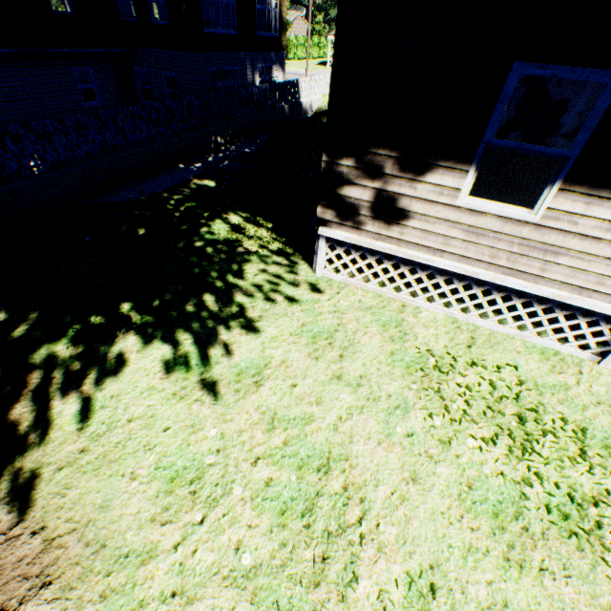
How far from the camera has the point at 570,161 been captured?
3576 millimetres

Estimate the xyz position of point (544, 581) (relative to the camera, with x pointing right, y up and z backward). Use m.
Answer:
(2.22, -2.56, -2.83)

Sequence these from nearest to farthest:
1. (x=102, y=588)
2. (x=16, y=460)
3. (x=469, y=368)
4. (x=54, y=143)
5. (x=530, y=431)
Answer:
(x=102, y=588) < (x=16, y=460) < (x=530, y=431) < (x=469, y=368) < (x=54, y=143)

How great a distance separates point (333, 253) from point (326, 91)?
2527 cm

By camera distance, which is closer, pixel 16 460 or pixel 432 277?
pixel 16 460

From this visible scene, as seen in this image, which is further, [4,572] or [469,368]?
[469,368]

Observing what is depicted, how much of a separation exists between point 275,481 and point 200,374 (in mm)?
1746

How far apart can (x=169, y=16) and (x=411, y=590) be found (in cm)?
2136

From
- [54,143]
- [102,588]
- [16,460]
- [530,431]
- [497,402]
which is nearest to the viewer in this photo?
[102,588]

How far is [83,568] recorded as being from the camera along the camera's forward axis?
268 centimetres

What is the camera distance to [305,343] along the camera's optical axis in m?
4.81

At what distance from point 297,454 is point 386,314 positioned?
291 cm

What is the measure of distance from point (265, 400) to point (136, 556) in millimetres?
1903

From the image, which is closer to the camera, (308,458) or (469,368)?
(308,458)

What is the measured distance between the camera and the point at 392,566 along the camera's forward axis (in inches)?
112

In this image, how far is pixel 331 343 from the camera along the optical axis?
15.9ft

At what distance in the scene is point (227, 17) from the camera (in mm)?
22234

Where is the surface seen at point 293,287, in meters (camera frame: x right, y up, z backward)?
(-0.23, 0.34, -5.83)

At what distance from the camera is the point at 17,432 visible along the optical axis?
3498 mm

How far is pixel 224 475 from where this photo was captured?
10.9 feet

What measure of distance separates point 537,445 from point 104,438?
17.2 feet

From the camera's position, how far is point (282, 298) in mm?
5578

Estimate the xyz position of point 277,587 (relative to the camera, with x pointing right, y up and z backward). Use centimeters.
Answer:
(-25, -247, -268)
